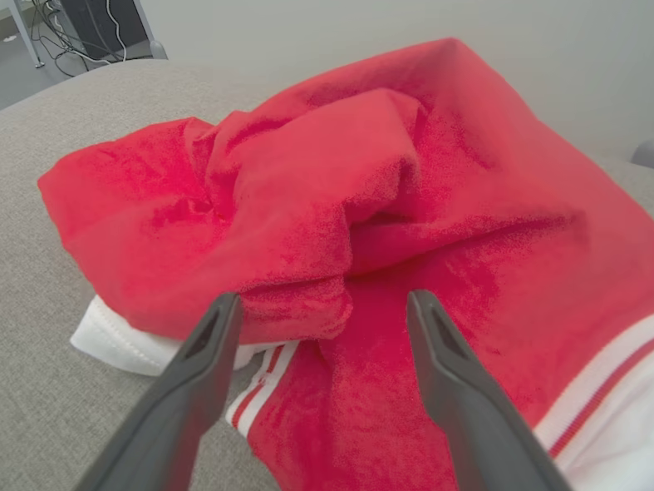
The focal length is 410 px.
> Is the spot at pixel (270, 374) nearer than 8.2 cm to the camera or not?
nope
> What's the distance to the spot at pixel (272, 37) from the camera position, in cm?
about 70.3 cm
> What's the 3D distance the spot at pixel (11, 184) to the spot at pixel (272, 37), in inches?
about 20.9 in
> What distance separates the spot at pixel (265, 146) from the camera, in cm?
about 15.4 cm
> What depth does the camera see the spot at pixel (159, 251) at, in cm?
about 16.1 cm
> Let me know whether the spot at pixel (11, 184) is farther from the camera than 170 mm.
yep
